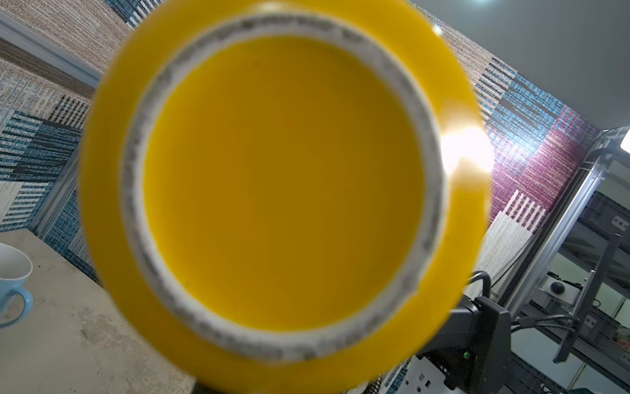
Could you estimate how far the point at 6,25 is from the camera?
34.0 cm

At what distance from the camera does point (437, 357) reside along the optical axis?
1.460 ft

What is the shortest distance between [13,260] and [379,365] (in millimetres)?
591

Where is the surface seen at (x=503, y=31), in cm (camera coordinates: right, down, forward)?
(40.6, -34.3, 73.1)

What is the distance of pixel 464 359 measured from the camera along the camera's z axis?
43.1cm

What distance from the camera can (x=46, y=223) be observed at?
0.68 metres

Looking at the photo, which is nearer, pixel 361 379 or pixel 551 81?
pixel 361 379

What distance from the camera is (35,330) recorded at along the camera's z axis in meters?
0.46

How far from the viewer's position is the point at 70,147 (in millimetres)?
652

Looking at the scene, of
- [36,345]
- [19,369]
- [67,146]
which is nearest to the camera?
[19,369]

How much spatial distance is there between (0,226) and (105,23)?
47.6cm

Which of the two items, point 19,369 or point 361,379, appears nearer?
point 361,379

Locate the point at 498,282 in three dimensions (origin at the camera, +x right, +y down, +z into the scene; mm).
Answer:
(413, 181, 810)

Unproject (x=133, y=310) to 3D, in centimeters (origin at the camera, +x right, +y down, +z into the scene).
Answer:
(-3.2, 1.9, 5.2)

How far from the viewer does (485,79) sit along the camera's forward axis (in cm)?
77.8

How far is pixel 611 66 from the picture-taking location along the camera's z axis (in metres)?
0.70

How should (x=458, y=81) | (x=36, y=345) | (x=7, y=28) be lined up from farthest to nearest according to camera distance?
1. (x=36, y=345)
2. (x=7, y=28)
3. (x=458, y=81)

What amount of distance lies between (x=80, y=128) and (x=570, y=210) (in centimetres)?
113.8

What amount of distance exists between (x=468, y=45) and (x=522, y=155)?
10.65 inches

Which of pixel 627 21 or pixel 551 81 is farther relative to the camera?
pixel 551 81

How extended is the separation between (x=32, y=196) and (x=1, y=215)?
0.07 meters

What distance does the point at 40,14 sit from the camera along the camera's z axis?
418 mm

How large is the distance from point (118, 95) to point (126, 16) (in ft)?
2.43
